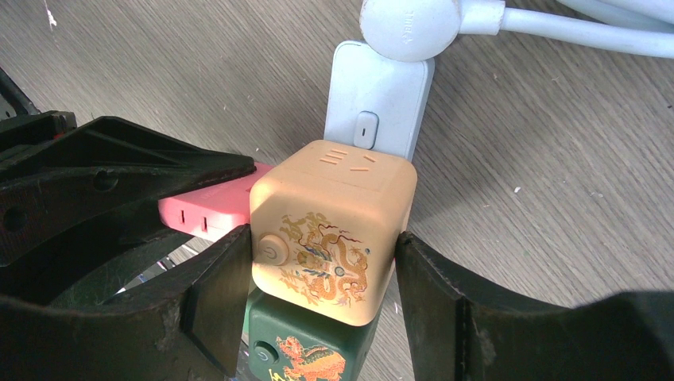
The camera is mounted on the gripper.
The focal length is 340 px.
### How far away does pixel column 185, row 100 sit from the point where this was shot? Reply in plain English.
Pixel column 185, row 100 appears at a camera distance of 23.8 cm.

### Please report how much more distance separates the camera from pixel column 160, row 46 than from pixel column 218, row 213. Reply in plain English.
Measured from the camera, pixel column 160, row 46 sits behind pixel column 218, row 213 by 8.0 cm.

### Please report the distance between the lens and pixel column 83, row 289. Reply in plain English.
Pixel column 83, row 289 lies at roughly 13.4 cm from the camera.

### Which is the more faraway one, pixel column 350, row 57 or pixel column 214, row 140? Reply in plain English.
From the camera's viewpoint, the farther of pixel column 350, row 57 and pixel column 214, row 140 is pixel column 214, row 140.

